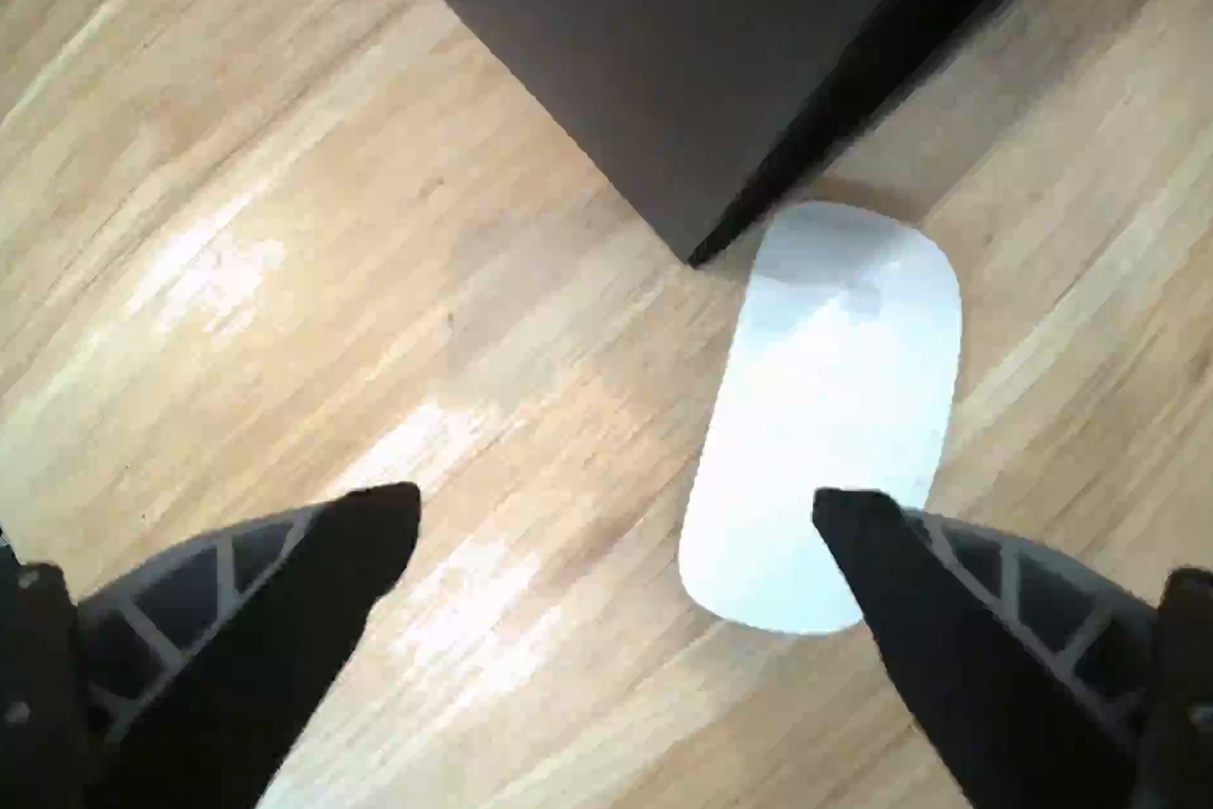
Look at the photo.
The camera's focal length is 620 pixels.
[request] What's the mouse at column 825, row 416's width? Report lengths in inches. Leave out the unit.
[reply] 2.3
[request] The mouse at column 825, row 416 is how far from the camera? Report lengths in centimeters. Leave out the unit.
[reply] 14.9
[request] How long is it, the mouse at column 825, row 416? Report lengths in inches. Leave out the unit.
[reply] 4.4
